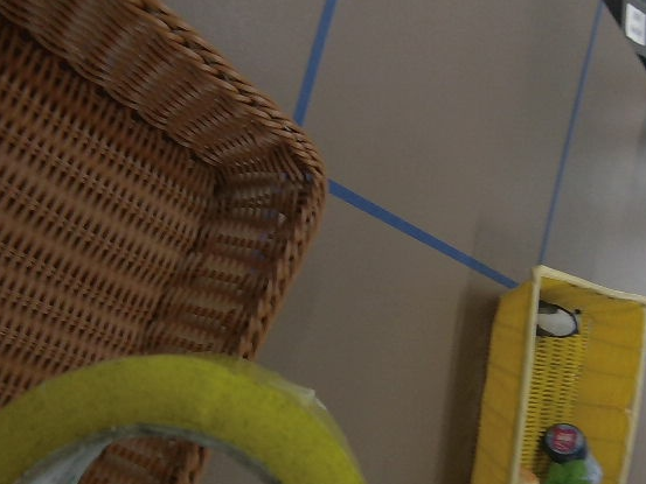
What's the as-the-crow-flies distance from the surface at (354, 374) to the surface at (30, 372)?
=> 10.7 inches
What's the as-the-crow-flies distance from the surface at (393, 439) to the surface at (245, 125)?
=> 14.0 inches
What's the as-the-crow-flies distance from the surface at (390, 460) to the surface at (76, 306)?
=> 13.8 inches
